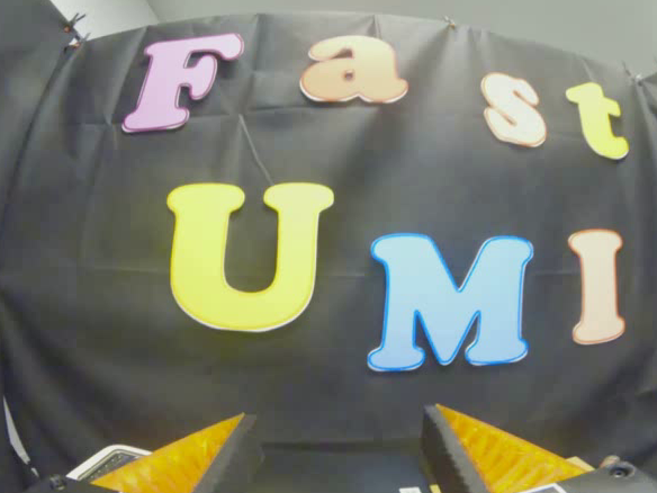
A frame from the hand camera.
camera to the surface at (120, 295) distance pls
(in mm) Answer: 679 mm
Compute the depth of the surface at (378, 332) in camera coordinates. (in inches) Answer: 27.4 in
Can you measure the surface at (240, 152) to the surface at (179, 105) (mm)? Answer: 249 mm
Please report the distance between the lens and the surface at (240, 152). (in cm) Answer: 76.6 cm
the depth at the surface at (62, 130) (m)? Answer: 0.740 m
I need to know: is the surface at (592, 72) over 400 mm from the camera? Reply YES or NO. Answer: YES
